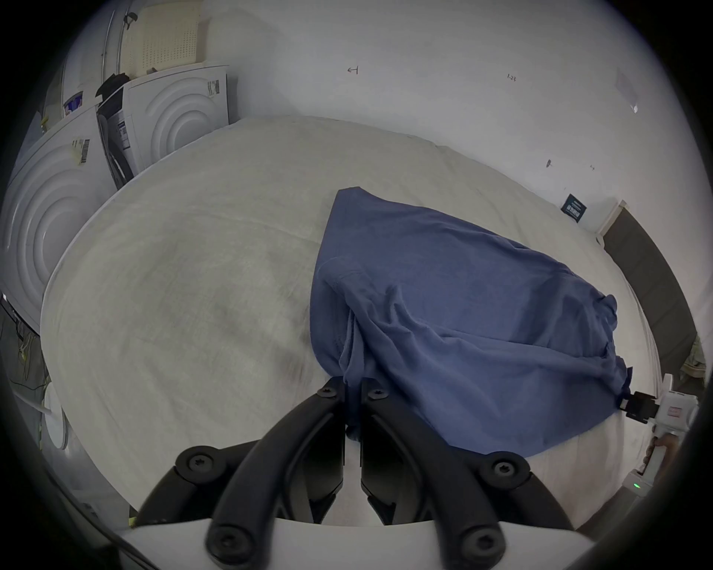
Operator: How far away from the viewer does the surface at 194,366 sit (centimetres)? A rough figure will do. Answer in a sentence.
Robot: In this image, the depth of the surface at 194,366 is roughly 14cm.
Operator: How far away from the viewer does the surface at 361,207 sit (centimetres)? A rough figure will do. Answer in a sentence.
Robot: In this image, the depth of the surface at 361,207 is roughly 28cm.
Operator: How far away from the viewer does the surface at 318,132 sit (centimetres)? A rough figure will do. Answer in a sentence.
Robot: In this image, the depth of the surface at 318,132 is roughly 52cm.
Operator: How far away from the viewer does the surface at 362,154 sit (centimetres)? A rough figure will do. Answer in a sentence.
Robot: In this image, the depth of the surface at 362,154 is roughly 43cm.
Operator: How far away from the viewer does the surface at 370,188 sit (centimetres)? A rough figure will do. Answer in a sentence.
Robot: In this image, the depth of the surface at 370,188 is roughly 32cm.
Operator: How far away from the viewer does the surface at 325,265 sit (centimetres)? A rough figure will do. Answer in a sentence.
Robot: In this image, the depth of the surface at 325,265 is roughly 20cm.
